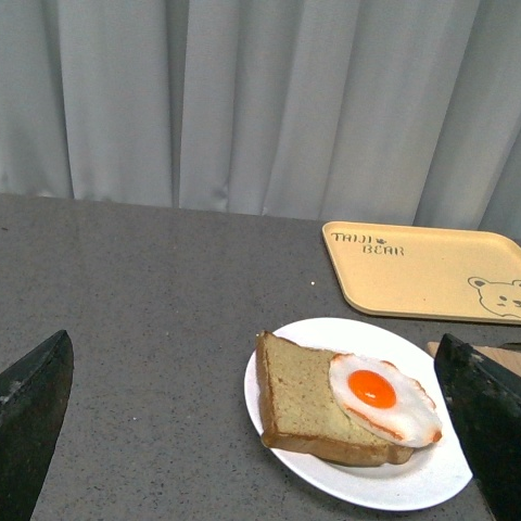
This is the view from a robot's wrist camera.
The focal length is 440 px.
Gripper-to-plate @ <391, 482> alignment offset, please. (Unit: cm)
13.0 centimeters right, then 24.5 centimeters down

Distance of the plate @ <391, 482> from the lens, in cm?
approximately 33.3 centimeters

